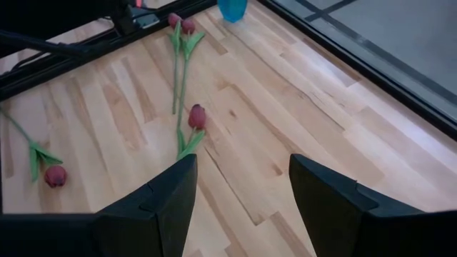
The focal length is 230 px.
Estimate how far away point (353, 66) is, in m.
0.50
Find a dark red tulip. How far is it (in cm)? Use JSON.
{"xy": [197, 116], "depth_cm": 43.9}
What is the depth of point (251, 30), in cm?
60.5
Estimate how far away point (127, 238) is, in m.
0.04
